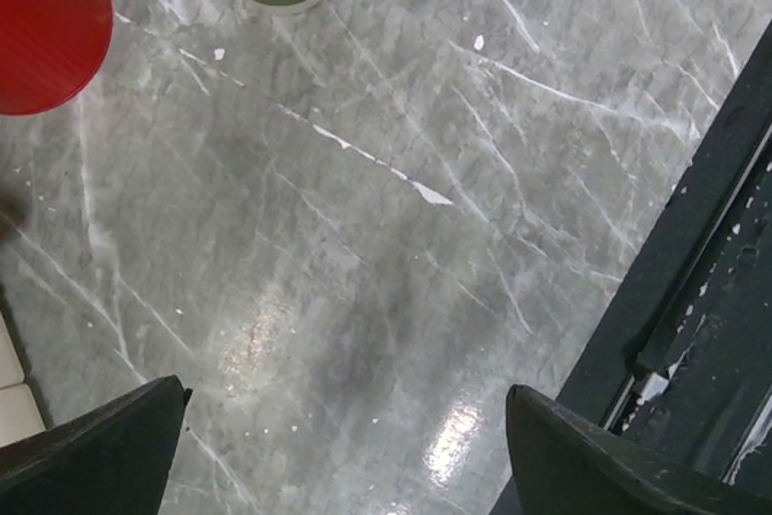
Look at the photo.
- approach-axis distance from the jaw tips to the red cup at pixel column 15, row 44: 0.182m
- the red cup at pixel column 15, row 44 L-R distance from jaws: 0.157m to the left
